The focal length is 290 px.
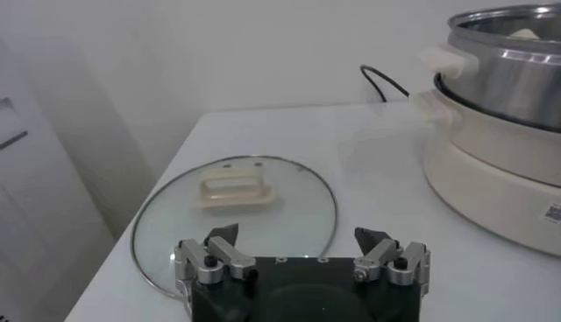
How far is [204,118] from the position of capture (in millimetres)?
703

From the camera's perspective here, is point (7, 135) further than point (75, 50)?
No

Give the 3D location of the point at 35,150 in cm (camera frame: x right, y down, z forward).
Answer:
(-50.0, -2.3, 57.9)

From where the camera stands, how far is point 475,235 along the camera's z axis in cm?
35.1

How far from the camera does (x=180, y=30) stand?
2.063 ft

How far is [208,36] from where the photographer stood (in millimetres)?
635

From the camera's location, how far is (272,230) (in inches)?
14.85

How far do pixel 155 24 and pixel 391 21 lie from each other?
509 millimetres

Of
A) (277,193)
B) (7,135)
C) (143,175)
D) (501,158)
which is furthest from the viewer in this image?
(143,175)

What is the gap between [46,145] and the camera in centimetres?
60.5

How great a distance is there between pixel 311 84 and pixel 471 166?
426 millimetres

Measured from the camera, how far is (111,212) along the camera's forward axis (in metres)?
0.92

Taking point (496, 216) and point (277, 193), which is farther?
point (277, 193)

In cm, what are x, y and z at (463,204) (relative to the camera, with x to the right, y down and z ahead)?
(23.0, 5.3, 36.3)

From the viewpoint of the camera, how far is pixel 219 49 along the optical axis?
650mm

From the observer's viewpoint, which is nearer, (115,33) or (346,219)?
(346,219)

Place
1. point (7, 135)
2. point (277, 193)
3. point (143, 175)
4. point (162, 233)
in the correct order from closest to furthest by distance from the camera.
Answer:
point (162, 233) < point (277, 193) < point (7, 135) < point (143, 175)

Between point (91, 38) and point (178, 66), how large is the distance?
0.20m

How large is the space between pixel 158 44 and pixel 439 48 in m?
0.57

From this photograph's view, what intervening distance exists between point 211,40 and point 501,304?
0.66 meters

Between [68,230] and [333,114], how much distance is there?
665 millimetres

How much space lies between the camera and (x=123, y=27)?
62.8cm

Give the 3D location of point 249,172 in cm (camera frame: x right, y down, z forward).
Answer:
(-4.4, 1.4, 39.1)
